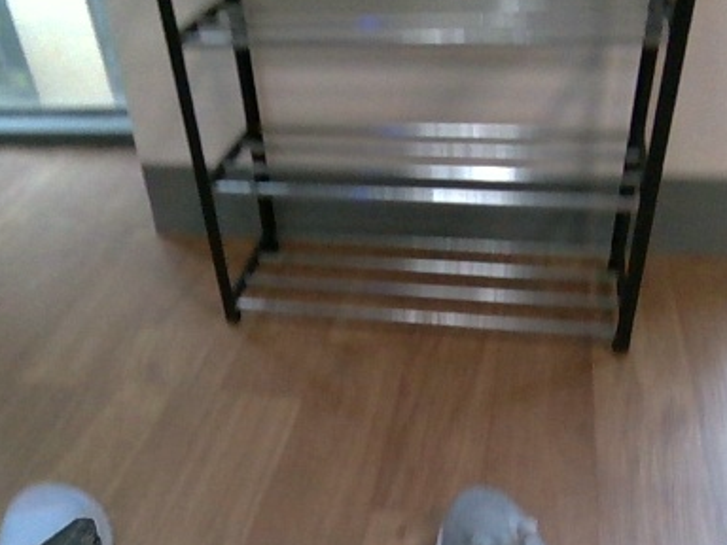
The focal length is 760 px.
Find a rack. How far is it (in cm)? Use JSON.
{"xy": [500, 282], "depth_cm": 107.1}
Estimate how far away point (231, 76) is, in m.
1.068
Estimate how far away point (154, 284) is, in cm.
110.4
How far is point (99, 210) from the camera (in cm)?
131.2
